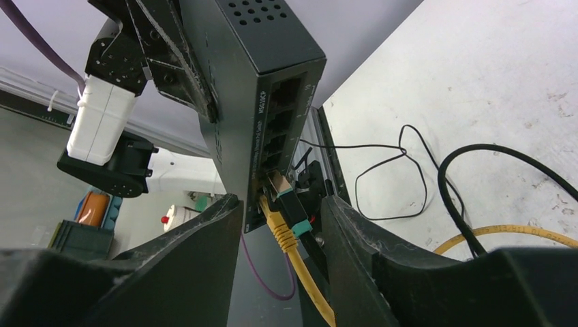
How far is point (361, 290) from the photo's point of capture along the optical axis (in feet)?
0.25

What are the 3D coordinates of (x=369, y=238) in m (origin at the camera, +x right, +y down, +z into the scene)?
(0.024, 0.022, 0.087)

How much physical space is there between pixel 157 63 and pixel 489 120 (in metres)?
0.41

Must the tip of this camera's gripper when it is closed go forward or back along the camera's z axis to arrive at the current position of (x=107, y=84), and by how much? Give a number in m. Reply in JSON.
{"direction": "forward", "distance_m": 0.178}

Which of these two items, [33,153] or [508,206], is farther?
[33,153]

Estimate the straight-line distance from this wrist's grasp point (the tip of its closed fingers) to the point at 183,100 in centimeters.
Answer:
10.3

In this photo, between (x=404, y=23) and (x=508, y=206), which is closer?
(x=508, y=206)

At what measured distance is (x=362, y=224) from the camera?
0.10 meters

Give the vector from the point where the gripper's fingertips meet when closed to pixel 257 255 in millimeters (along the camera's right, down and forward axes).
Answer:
(-72, 217, 600)

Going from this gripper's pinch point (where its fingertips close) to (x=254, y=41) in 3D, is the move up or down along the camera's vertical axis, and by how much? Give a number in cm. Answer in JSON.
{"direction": "up", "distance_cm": 5.6}

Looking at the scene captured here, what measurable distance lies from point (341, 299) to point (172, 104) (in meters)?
0.72

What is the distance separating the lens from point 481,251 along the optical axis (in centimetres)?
34.9

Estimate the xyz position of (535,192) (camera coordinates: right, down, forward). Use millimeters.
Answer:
(280, 33, 329)

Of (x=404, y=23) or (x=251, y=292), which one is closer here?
(x=404, y=23)

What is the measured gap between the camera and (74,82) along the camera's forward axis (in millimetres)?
660

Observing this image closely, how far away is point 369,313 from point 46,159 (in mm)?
2937

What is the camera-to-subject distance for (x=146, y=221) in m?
2.40

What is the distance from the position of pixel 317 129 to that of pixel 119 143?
1.402 ft

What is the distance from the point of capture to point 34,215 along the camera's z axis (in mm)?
2064

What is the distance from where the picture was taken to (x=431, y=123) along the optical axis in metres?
0.47

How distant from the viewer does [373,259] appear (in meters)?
0.07

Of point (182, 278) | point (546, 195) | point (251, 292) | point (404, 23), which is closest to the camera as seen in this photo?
point (182, 278)

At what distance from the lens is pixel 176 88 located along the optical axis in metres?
0.20

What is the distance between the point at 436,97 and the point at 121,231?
2.44m

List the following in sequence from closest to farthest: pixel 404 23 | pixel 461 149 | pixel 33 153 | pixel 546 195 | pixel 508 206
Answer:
pixel 546 195, pixel 508 206, pixel 461 149, pixel 404 23, pixel 33 153

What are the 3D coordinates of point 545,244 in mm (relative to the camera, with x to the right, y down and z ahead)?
(272, 86, 307)

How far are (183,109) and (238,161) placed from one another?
0.66 meters
